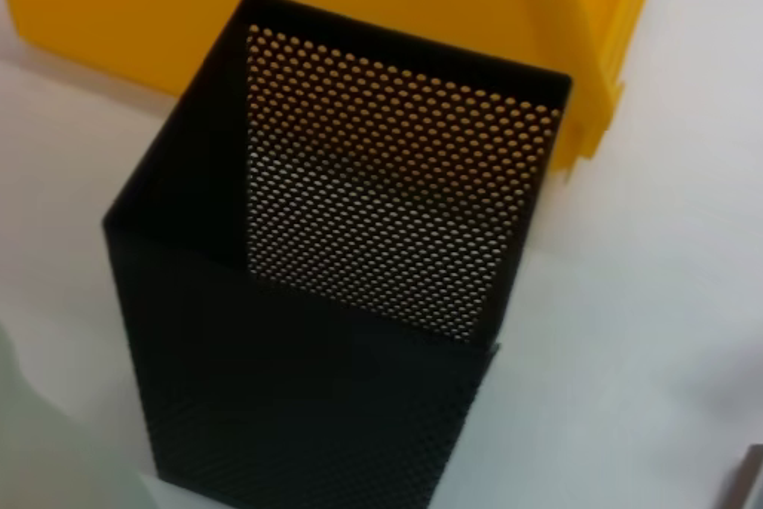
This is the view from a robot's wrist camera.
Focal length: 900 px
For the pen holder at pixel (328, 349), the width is 7.0 cm.
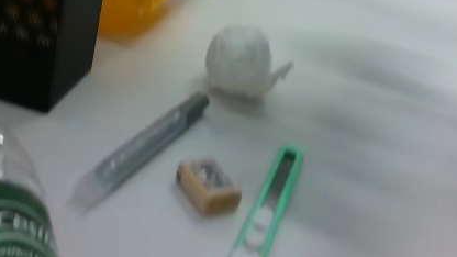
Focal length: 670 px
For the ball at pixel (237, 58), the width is 5.3 cm.
